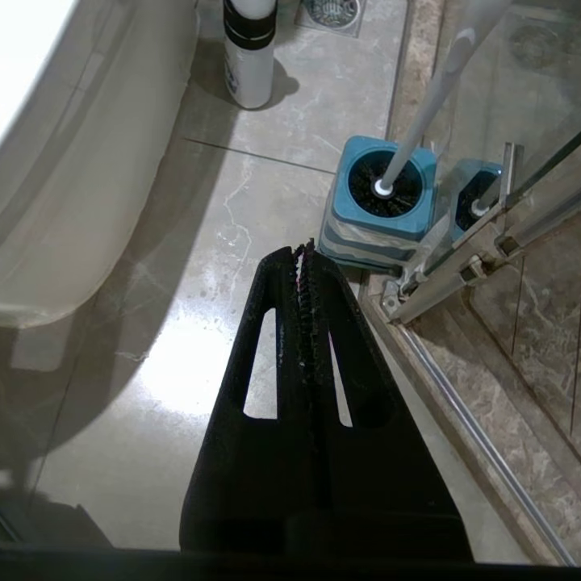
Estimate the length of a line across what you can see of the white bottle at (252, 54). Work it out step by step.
Real span ≈ 5.9 cm
Endpoints: (224, 54), (273, 54)
Span in pixels = 273 − 224 = 49 px
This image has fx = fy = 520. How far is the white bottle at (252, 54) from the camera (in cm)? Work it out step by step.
Distance = focal length × real span / span in pixels = 520 × 5.9 / 49 = 62.6 cm
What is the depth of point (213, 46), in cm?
74.8
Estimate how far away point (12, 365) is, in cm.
64.3
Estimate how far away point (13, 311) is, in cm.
56.9
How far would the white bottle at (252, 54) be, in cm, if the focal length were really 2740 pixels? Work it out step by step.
Distance = focal length × real span / span in pixels = 2740 × 5.9 / 49 = 329.9 cm
